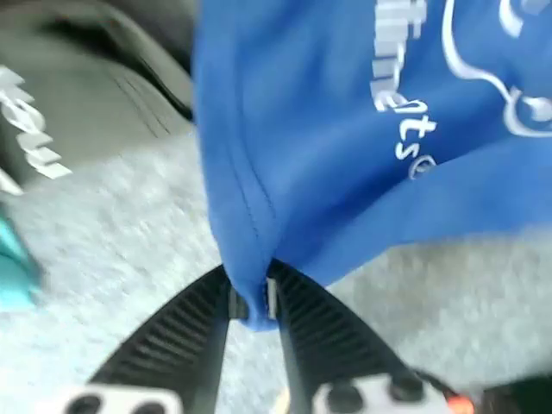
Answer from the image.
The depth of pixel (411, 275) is 223 mm.
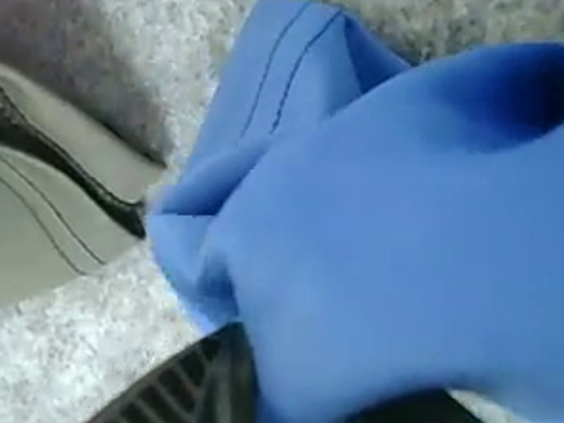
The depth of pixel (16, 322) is 231 mm.
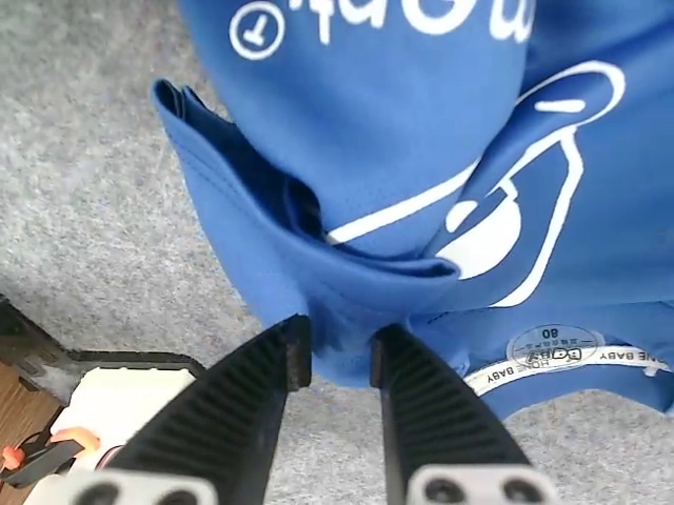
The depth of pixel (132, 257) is 195 mm.
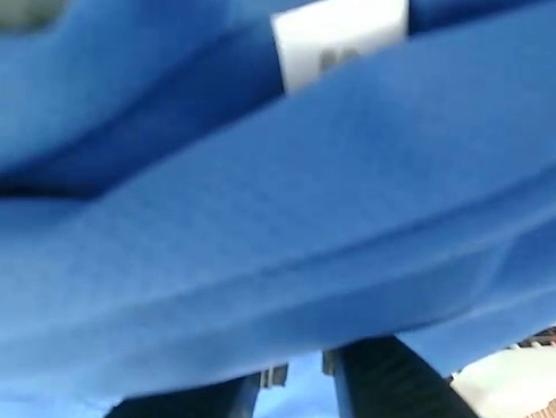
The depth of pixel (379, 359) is 105 mm.
